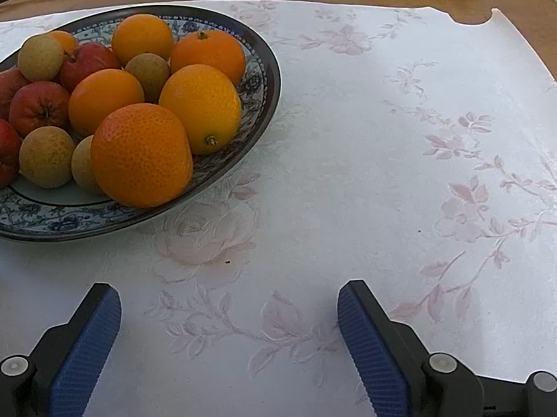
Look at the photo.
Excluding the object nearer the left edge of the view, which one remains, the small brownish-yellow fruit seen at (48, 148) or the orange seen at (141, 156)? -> the orange
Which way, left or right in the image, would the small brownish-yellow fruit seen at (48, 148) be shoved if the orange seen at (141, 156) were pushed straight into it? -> left
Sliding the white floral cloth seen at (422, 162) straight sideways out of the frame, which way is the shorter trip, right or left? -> right
